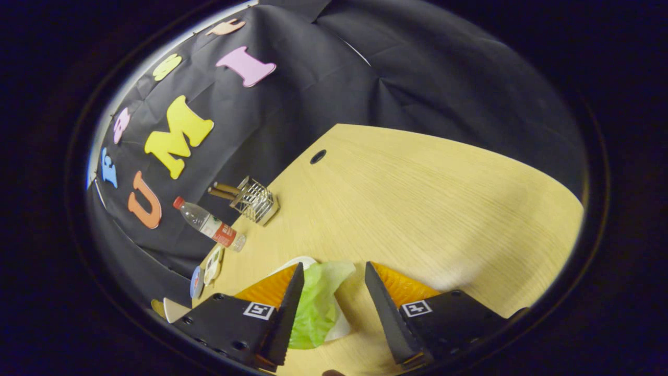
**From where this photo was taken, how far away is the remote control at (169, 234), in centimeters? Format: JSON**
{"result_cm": null}

